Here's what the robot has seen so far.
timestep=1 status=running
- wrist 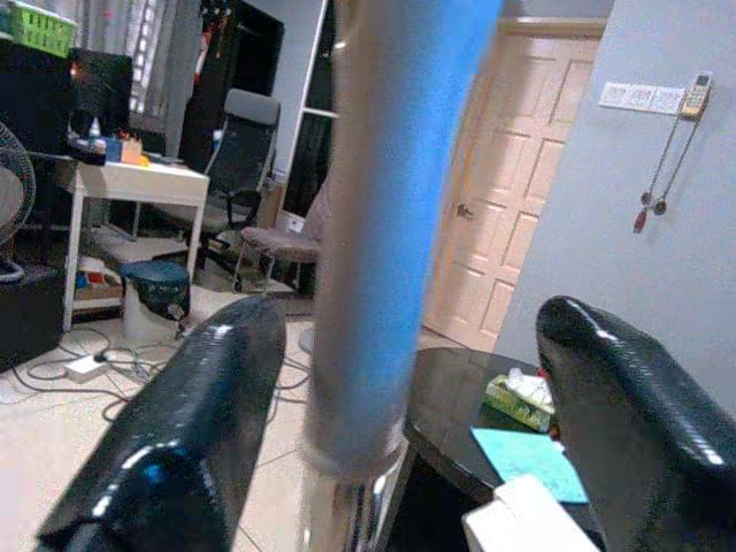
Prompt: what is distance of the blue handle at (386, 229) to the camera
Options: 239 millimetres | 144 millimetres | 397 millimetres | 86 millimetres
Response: 86 millimetres

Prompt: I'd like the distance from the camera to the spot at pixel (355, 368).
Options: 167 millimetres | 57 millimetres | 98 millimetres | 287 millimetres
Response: 98 millimetres

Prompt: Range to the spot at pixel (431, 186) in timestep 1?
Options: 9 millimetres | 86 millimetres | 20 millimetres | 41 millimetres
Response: 86 millimetres

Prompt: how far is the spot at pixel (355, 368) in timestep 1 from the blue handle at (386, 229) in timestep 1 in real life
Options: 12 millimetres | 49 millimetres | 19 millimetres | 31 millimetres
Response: 31 millimetres

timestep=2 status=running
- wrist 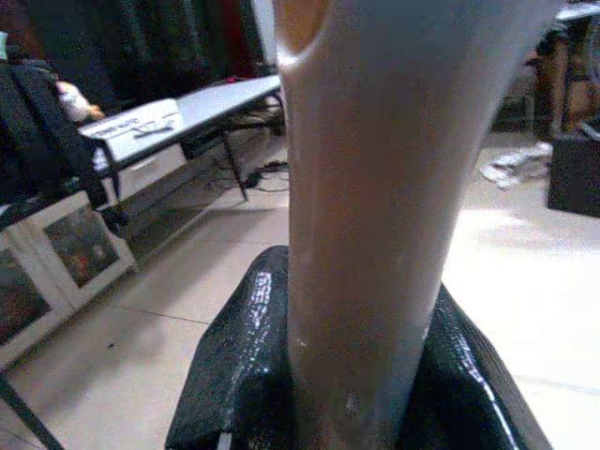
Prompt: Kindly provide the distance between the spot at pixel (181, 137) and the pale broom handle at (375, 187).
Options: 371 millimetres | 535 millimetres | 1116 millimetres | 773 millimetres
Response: 1116 millimetres

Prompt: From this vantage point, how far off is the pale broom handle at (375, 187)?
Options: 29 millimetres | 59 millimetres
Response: 59 millimetres

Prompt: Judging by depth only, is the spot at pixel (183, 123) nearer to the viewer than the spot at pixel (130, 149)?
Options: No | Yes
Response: No

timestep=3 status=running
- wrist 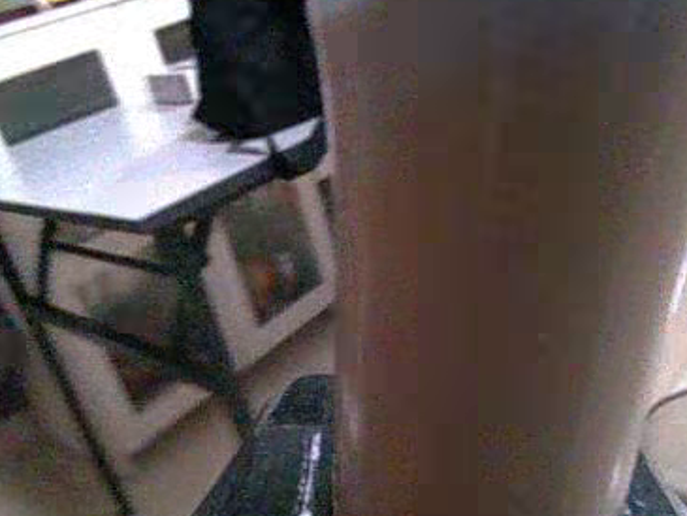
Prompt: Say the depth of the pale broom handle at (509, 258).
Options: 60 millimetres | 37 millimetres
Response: 60 millimetres

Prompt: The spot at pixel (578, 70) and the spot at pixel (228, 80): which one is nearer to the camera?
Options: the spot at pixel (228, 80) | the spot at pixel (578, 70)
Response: the spot at pixel (578, 70)

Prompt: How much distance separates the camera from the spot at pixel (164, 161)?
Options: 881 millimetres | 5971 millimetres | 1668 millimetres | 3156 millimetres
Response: 881 millimetres

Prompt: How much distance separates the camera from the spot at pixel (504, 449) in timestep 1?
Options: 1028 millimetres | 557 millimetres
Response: 1028 millimetres

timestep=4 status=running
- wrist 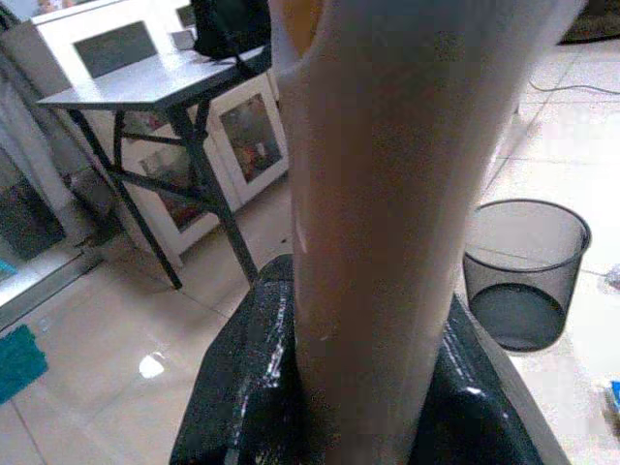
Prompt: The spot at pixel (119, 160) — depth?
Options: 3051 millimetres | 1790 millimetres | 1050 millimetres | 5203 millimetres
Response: 1050 millimetres

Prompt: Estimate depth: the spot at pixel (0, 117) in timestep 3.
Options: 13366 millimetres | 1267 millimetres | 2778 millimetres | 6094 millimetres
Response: 1267 millimetres

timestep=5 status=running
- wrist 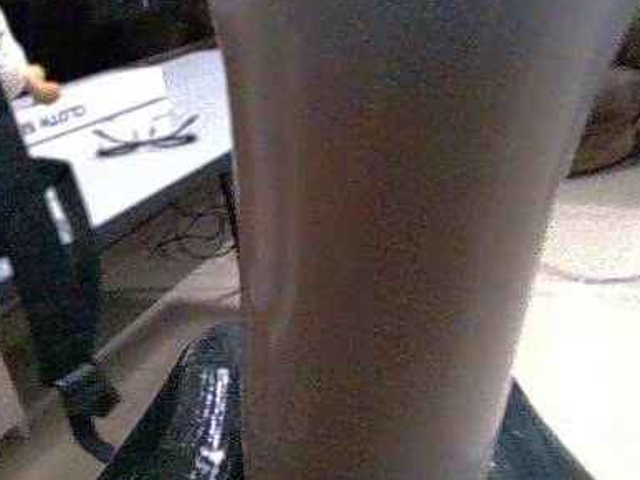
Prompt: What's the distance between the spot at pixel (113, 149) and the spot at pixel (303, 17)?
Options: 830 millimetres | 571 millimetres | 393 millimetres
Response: 830 millimetres

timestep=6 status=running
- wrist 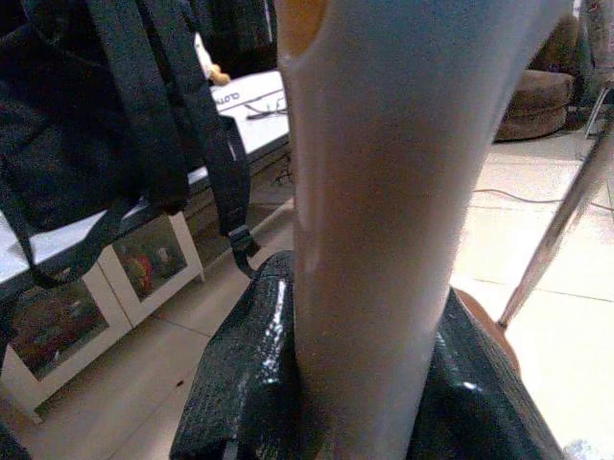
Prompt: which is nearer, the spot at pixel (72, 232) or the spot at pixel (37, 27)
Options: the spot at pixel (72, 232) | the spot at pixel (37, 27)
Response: the spot at pixel (37, 27)

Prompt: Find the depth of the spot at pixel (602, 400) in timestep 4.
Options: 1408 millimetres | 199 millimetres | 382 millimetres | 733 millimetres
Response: 733 millimetres

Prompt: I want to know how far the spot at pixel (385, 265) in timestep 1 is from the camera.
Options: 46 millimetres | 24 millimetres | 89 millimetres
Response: 89 millimetres

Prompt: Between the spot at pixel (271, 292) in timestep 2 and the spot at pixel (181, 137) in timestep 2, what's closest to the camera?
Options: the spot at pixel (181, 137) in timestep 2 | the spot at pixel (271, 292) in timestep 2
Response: the spot at pixel (271, 292) in timestep 2

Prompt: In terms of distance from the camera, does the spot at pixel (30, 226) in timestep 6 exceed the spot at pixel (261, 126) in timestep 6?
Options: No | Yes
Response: No

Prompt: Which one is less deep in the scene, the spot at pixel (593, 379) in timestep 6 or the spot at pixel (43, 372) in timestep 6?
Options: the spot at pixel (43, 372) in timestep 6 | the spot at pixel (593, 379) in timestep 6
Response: the spot at pixel (593, 379) in timestep 6

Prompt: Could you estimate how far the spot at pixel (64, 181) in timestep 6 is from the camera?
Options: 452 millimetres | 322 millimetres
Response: 452 millimetres

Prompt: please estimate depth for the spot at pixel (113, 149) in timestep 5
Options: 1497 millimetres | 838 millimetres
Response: 838 millimetres

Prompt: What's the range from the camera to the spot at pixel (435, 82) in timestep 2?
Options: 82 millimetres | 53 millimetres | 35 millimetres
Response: 53 millimetres

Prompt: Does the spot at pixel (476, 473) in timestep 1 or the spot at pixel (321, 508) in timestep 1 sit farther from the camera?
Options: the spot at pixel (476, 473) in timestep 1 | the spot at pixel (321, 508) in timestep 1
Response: the spot at pixel (476, 473) in timestep 1

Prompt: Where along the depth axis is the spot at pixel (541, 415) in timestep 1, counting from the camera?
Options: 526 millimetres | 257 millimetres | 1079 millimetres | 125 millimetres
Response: 1079 millimetres

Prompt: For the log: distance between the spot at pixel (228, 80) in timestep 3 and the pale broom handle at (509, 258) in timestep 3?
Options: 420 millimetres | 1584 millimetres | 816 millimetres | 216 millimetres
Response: 816 millimetres

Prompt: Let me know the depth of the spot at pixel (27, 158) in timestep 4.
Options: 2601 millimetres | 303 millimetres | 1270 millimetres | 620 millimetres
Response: 1270 millimetres

